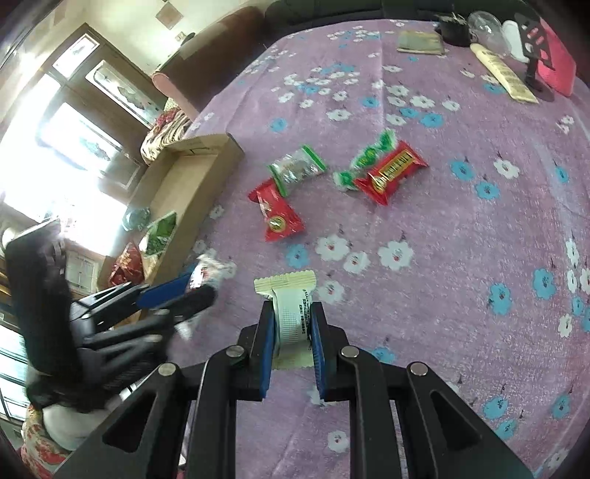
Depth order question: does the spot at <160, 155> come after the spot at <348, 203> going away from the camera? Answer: Yes
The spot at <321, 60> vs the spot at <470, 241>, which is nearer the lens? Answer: The spot at <470, 241>
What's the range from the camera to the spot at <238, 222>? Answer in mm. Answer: 234 mm
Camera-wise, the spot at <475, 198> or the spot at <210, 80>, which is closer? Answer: The spot at <475, 198>
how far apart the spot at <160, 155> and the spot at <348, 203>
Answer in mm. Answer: 362 mm
